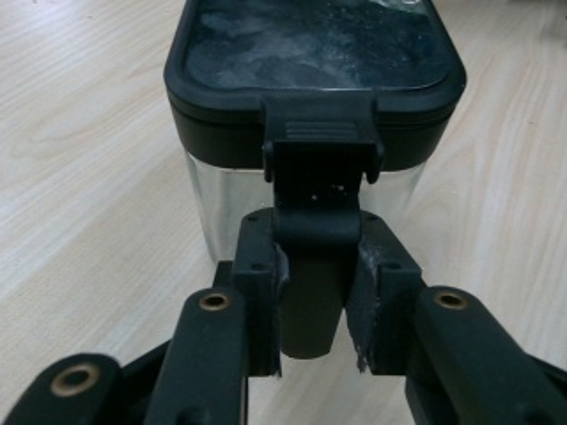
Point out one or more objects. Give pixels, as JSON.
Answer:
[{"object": "black lid", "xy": [316, 54]}]

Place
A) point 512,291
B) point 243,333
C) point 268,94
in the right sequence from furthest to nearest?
point 512,291 > point 268,94 > point 243,333

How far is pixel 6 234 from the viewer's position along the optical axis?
0.165 m

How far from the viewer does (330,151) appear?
0.077 m

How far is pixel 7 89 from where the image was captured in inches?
8.91

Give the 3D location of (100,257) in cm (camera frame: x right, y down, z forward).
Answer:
(-7.7, 1.9, 16.0)

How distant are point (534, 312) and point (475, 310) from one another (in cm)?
10.8

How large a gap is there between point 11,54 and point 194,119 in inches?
9.48

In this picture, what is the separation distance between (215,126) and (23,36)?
0.858ft

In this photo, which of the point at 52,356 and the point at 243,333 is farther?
the point at 52,356

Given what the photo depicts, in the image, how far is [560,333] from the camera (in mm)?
146

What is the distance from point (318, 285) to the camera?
0.087m

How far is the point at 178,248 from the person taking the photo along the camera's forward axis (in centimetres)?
16.4

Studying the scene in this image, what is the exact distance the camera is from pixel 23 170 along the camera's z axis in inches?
7.40

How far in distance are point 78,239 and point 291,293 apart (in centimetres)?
11.8

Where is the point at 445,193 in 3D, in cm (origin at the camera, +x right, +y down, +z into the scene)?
(7.8, -0.9, 18.6)

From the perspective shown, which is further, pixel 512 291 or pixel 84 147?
pixel 84 147

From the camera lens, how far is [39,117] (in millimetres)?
212
